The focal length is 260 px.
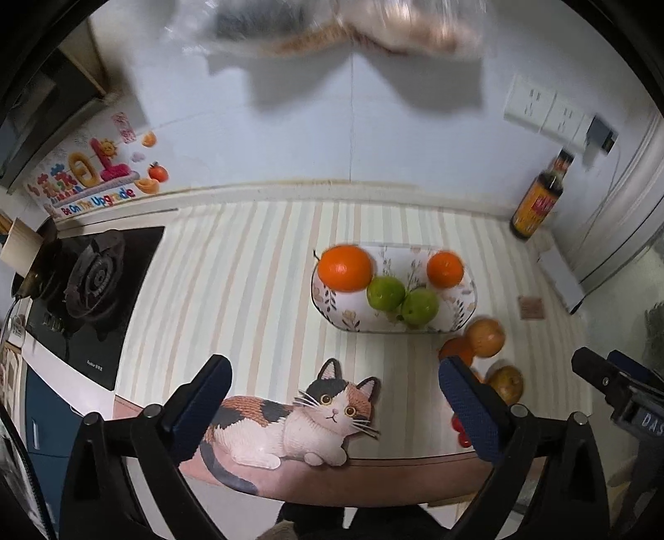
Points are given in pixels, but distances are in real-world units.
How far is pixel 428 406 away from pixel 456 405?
0.29 metres

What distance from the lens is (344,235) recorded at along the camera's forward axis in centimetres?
47.7

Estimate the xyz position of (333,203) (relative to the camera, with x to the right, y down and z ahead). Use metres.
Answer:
(-0.002, -0.166, 0.519)

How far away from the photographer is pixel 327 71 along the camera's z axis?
28.2 centimetres

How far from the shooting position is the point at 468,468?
0.888ft

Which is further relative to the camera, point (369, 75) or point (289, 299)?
point (289, 299)

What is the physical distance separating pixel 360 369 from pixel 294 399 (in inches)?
4.20

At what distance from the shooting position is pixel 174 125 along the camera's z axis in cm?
34.6

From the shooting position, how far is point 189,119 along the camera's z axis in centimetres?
34.2

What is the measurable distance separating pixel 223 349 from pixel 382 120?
1.503 feet

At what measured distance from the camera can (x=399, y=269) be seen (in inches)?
16.89

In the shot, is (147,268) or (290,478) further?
(147,268)

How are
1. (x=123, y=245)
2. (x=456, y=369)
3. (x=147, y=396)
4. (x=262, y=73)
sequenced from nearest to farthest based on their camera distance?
1. (x=456, y=369)
2. (x=262, y=73)
3. (x=147, y=396)
4. (x=123, y=245)

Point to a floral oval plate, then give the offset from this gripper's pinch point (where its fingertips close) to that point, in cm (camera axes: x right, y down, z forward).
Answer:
[356,322], offset (3.5, 2.5, 25.0)

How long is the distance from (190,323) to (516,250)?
67.8 centimetres

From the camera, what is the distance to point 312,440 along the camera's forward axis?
0.31m

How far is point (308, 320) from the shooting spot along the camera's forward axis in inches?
15.70

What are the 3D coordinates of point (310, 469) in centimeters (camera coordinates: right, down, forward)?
(-3.3, 26.4, 28.9)

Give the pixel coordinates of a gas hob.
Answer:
(89, 290)
